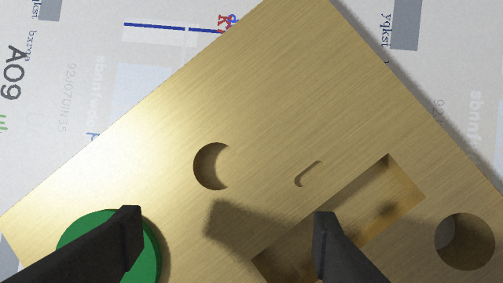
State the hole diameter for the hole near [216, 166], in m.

0.024 meters

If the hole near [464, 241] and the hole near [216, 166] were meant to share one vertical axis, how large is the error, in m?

0.121 meters

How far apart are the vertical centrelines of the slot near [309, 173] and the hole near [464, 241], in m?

0.076 meters

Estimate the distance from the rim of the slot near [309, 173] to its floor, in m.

0.004 meters

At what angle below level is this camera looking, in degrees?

83°

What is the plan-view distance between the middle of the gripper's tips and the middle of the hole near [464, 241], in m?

0.105 meters

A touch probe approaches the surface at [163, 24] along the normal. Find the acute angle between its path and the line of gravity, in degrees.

0°

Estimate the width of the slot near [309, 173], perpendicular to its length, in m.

0.006 meters

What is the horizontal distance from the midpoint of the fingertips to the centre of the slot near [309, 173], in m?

0.041 meters

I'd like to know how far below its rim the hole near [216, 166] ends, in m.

0.012 meters

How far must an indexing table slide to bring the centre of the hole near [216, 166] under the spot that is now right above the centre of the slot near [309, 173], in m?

0.047 meters

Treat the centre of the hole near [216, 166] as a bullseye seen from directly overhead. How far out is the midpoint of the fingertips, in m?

0.027 meters

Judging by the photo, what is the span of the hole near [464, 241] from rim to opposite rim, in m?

0.026 meters

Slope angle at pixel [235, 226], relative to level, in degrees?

0°

